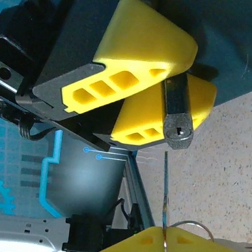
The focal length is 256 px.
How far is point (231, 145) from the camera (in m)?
0.266
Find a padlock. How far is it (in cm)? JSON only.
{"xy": [176, 114], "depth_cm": 10.2}
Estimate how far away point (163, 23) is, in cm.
10.3
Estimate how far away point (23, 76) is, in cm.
13.4
